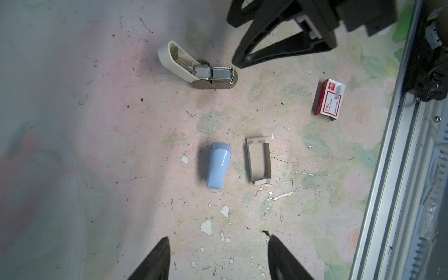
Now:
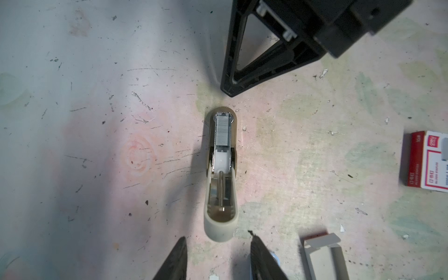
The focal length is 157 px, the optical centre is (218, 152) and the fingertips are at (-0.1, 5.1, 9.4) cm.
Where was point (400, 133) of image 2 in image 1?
[316, 81]
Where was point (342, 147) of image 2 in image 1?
[280, 84]
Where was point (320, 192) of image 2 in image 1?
[262, 111]
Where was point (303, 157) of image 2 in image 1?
[254, 86]
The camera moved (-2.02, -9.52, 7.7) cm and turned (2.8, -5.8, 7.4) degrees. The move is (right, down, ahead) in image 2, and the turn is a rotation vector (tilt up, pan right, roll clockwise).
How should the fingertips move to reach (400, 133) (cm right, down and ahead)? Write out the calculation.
In image 1: (316, 81)
Lens distortion: small
With the camera's turn undone = (316, 81) rotated by (-2.8, 5.8, -7.4) degrees = (327, 72)
Disparity in x = 327 - 400 = -73 px
Pixels from centre = 327 - 218 = 109 px
Depth = (focal length * move right - pixels from centre * move ahead) / disparity = (157 * (-2.02) - 109 * 7.7) / (-73) = (-317.14 - 839.3) / (-73) = -1156.44 / (-73) = 15.8 cm
Right of the camera = (x - centre x) * depth / focal length = (400 - 218) * 15.8 / 157 = 18.3 cm
Down from the camera = (y - centre y) * depth / focal length = (133 - 152) * 15.8 / 157 = -1.9 cm
Offset = (right, down, depth) - fingertips = (18.3, -1.9, 15.8) - (-0.1, 5.1, 9.4) = (18.4, -7.0, 6.4) cm
Would the fingertips close on that exact spot? no
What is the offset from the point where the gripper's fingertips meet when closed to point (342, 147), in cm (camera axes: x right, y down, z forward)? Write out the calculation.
In image 1: (280, 84)
Lens distortion: small, but non-square pixels can throw off triangulation
Depth by eye: about 16.3 cm
Right of the camera = (x - centre x) * depth / focal length = (342 - 218) * 16.3 / 157 = 12.9 cm
Down from the camera = (y - centre y) * depth / focal length = (147 - 152) * 16.3 / 157 = -0.5 cm
Offset = (right, down, depth) - fingertips = (12.9, -0.5, 16.3) - (-0.1, 5.1, 9.4) = (13.0, -5.6, 6.9) cm
Would the fingertips close on that exact spot? no
